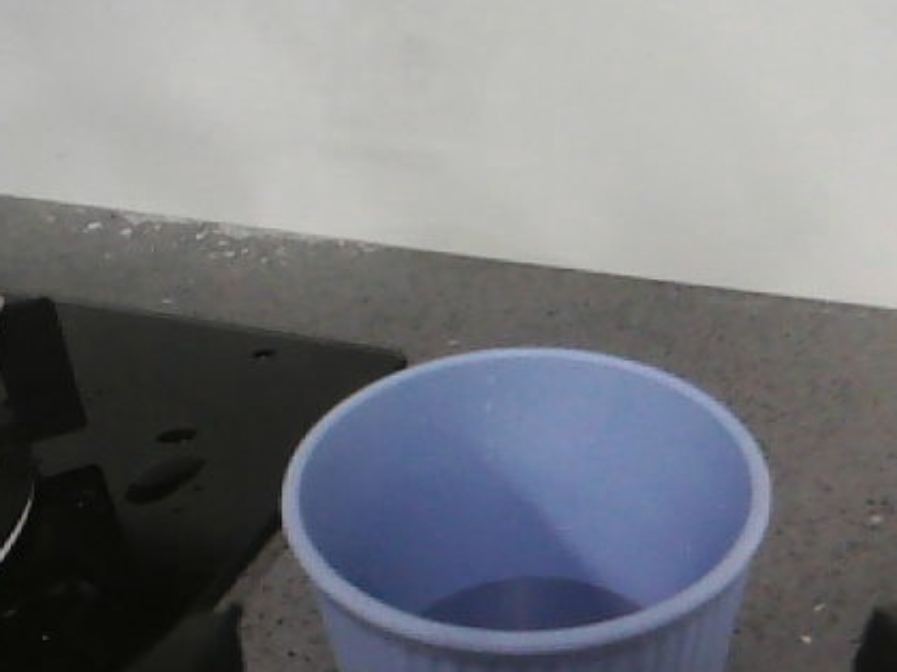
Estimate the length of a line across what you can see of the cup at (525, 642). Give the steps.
True size ≈ 6.5 cm
Edges: (329, 642), (729, 642)
Apparent size = 729 - 329 = 400 px
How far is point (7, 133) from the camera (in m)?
0.52
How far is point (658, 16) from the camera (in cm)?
40.8
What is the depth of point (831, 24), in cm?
39.5
